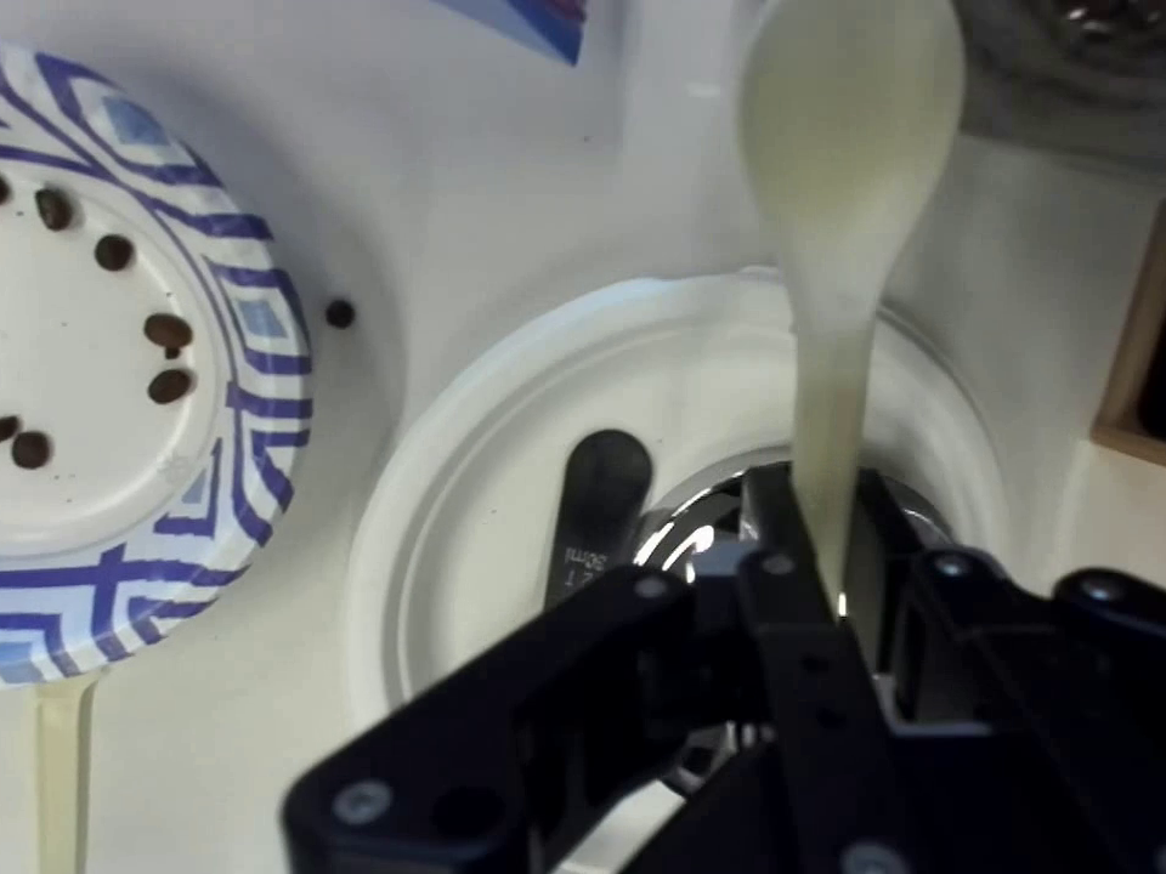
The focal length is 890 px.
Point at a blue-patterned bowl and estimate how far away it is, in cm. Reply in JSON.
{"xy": [272, 363], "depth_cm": 21.3}
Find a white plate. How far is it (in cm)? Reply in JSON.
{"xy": [412, 583], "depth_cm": 25.8}
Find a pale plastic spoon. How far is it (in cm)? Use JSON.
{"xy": [850, 114], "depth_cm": 16.8}
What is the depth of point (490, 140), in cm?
24.9
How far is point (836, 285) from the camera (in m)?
0.168
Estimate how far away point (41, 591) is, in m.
0.226
